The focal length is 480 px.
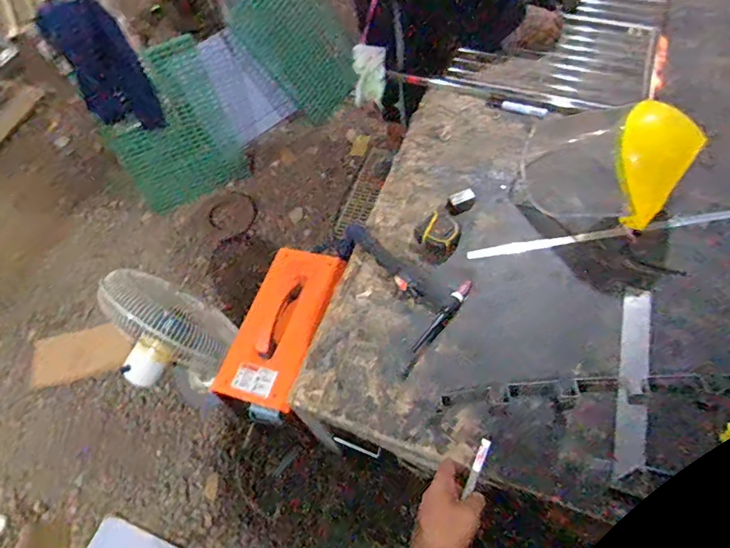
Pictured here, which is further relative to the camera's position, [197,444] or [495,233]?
[197,444]

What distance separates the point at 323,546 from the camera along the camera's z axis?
1.351 m

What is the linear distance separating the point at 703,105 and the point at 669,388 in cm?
70.5

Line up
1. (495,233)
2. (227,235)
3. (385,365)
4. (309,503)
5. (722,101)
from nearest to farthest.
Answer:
(385,365)
(495,233)
(722,101)
(309,503)
(227,235)

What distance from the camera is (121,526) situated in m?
1.449

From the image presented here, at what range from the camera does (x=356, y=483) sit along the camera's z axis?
4.491 ft

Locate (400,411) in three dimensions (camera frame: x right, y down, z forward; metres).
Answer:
(0.057, 0.222, 0.767)

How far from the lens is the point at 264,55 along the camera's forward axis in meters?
1.983

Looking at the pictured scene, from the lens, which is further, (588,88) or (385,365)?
(588,88)

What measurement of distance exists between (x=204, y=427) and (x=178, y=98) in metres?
1.241

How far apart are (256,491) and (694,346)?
1219 millimetres

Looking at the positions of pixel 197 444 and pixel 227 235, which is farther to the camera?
pixel 227 235

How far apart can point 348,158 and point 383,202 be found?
118.7 centimetres

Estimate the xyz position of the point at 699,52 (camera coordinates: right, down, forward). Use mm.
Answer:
(883, -585, 1260)

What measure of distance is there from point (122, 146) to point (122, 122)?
0.093 metres

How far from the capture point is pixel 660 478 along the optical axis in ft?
2.223

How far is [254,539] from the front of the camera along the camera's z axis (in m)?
1.393

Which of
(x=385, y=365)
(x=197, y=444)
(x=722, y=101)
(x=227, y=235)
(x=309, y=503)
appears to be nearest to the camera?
(x=385, y=365)

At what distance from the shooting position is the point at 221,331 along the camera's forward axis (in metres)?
1.324

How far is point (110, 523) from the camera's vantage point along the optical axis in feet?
4.783

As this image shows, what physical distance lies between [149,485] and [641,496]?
1402mm

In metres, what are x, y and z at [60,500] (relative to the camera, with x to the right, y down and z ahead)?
(-0.960, 0.715, 1.507)

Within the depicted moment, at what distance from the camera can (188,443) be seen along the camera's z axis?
5.138ft
